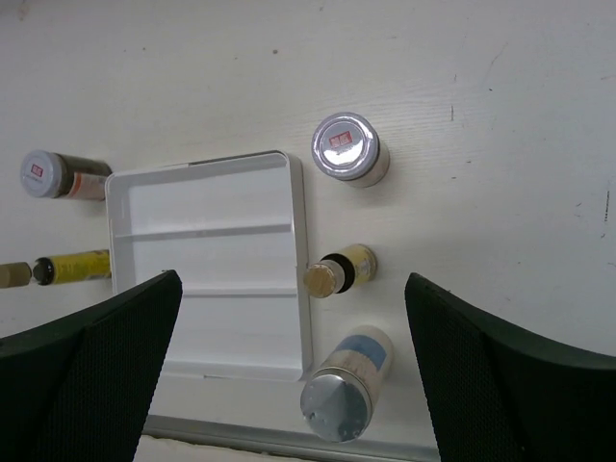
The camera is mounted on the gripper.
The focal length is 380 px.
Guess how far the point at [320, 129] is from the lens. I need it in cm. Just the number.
35.0
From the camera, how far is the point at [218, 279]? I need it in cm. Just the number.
49.7
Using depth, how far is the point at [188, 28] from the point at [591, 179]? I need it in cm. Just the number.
51.2
